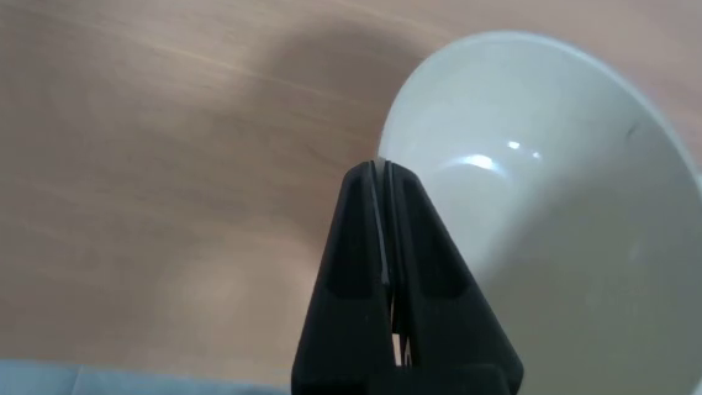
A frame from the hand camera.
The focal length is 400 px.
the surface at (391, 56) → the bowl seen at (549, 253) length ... 127 mm.
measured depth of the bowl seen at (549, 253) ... 193 mm.
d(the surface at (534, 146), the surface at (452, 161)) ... 40 mm.
